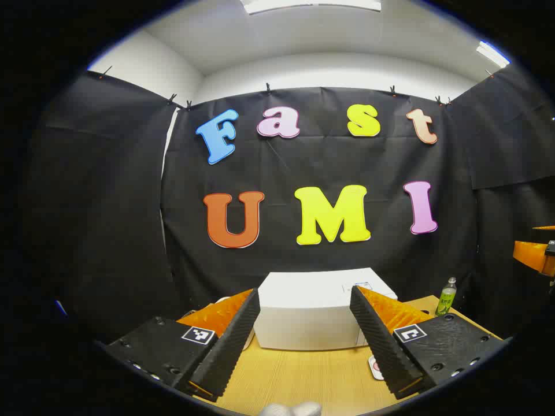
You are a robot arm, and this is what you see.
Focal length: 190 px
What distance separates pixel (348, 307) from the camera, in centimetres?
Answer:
35.6 cm
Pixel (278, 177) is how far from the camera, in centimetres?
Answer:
83.0 cm
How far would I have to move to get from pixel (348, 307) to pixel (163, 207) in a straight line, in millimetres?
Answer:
954 mm
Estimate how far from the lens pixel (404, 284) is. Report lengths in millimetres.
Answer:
671 mm
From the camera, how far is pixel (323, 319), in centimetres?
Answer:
36.8 cm
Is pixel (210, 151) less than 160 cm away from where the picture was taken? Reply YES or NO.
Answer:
YES
